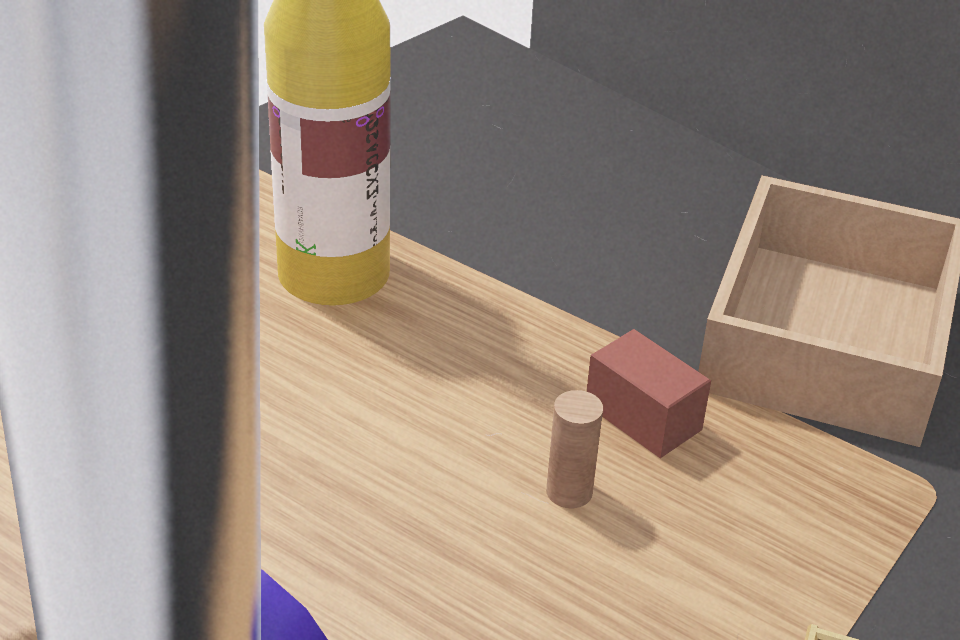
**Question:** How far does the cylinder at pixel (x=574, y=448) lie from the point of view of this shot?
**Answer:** About 32.6 inches.

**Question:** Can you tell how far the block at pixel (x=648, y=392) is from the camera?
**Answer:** About 34.5 inches.

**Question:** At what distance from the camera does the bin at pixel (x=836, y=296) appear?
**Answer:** About 40.1 inches.

